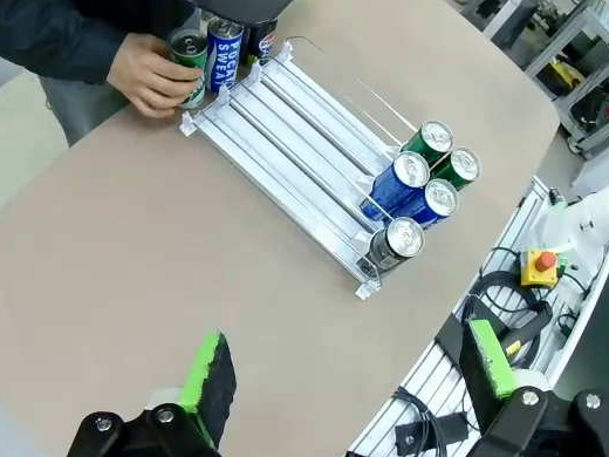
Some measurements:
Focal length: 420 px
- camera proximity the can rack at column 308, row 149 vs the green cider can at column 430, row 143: The green cider can.
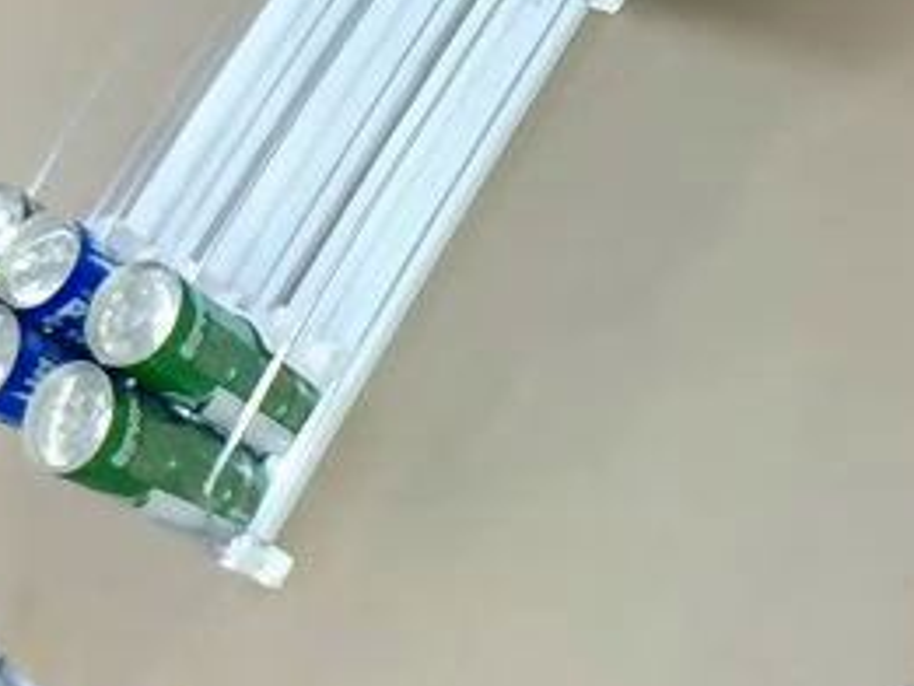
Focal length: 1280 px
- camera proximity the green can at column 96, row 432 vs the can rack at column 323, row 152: The green can.
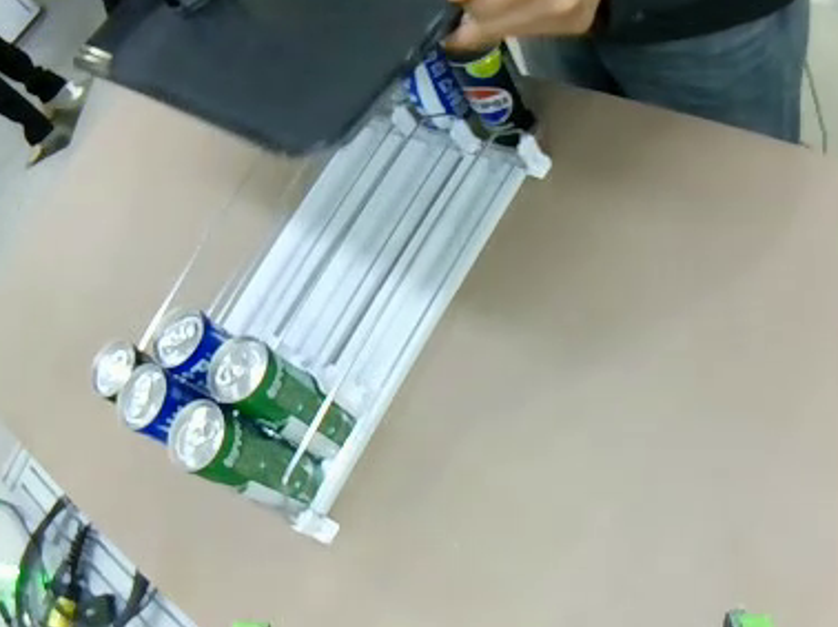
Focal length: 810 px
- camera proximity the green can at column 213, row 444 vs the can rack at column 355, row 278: The green can.
